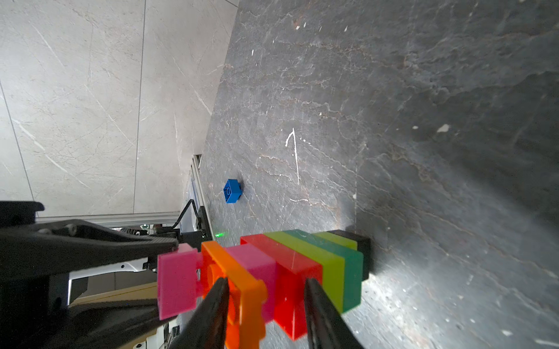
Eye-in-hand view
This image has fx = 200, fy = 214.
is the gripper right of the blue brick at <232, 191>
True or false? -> true
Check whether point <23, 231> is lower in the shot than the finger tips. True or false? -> False.
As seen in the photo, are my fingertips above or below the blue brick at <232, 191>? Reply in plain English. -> In the photo, the fingertips are below the blue brick at <232, 191>.
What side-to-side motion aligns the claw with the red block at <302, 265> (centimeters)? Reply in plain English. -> Relative to the jaws, the side-to-side position of the red block at <302, 265> is 1.8 cm to the right.
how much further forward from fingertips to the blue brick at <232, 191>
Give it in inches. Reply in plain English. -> The forward offset of the blue brick at <232, 191> from the gripper's fingertips along the gripper's axis is 9.7 in.
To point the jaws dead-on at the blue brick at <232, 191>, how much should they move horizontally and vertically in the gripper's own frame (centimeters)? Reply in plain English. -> Aligning the claw with the blue brick at <232, 191> in the tool frame takes 7.2 cm to the left and 9.8 cm down.
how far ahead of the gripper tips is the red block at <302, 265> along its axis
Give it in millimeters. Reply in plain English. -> Counting only the direction the gripper points, the red block at <302, 265> is ahead of the jaw tips by 20 mm.
